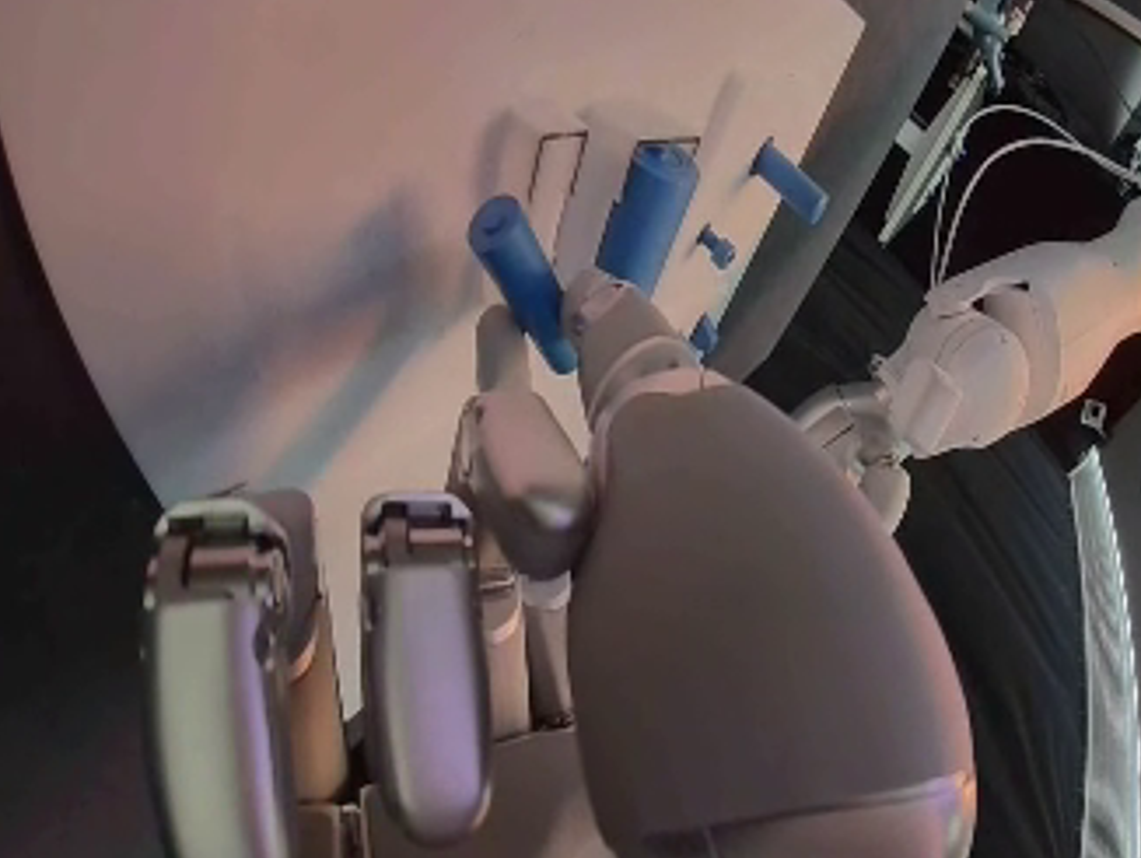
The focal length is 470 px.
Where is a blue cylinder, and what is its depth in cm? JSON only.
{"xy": [663, 180], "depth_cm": 14.2}
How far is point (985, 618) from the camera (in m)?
1.15
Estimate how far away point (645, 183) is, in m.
0.14
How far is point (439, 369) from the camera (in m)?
0.16
